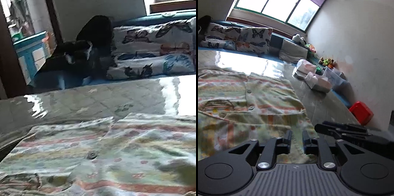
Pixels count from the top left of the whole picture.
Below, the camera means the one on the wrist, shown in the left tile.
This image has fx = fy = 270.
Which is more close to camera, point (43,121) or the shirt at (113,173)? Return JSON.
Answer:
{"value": "shirt at (113,173)"}
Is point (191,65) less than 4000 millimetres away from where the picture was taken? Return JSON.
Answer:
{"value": true}
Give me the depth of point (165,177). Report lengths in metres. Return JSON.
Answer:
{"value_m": 0.267}
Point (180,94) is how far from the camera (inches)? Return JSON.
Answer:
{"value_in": 19.1}
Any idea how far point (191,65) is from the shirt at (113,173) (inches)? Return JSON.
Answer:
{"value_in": 61.8}
